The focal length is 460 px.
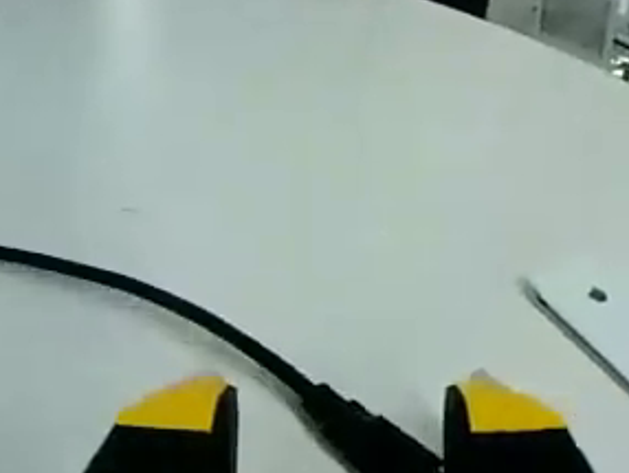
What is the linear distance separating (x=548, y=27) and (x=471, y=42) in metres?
1.804

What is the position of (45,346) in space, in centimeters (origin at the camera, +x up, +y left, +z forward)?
(-4.0, 8.9, 13.4)

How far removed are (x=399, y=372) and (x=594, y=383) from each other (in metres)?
0.077

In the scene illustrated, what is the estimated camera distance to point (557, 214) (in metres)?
0.240

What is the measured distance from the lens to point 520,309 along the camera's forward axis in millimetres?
177

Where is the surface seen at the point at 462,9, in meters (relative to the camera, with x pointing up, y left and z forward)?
(1.186, -0.792, 2.156)

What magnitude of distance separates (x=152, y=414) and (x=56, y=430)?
4.7 centimetres

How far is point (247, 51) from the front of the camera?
1.362ft

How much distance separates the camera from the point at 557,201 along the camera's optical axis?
0.831 ft

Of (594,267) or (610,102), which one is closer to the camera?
(594,267)

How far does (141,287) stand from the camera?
0.514 feet

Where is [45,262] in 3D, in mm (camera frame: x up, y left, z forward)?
(-14, 104, 158)

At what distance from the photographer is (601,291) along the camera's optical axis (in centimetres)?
18.2

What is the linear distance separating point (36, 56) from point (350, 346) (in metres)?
0.392

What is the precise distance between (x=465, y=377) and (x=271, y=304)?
0.239 feet

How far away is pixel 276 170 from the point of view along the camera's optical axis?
243 mm

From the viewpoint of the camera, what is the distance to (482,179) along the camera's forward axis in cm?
26.3

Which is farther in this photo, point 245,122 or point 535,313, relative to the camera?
point 245,122

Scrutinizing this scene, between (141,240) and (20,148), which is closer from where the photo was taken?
(141,240)

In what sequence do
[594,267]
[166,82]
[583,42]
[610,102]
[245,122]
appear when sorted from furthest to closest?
[583,42] > [610,102] > [166,82] > [245,122] > [594,267]

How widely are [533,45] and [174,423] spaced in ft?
2.665

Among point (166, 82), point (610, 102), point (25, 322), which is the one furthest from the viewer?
point (610, 102)

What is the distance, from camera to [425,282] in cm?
18.6
